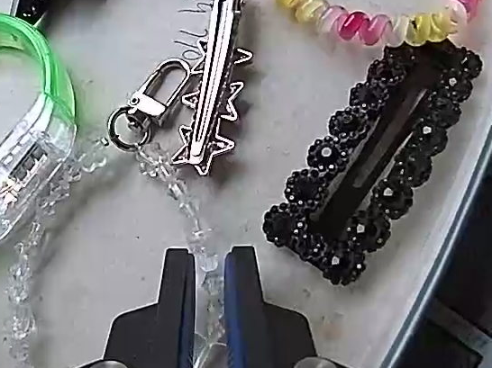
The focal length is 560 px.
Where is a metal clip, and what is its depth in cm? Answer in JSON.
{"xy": [145, 112], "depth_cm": 15.3}
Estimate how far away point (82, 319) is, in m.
0.134
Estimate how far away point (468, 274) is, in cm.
13.0
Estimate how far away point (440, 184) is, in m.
0.135
